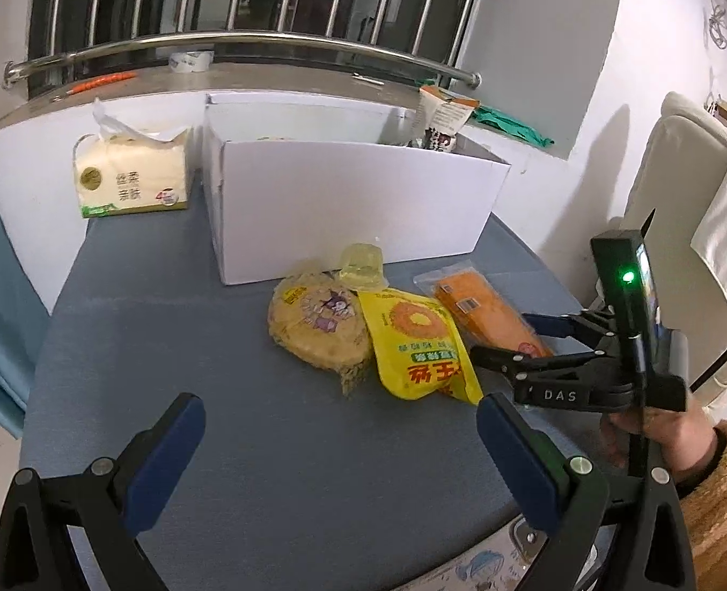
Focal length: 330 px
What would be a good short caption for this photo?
Packaged items on a dark table
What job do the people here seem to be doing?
Sorting packaged items with hand-held grippers
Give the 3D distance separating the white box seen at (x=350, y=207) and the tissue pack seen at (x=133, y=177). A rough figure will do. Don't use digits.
two hundred thirty-two millimetres
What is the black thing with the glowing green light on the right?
It is a hand-held gripper device marked DAS, held in a person's hand.
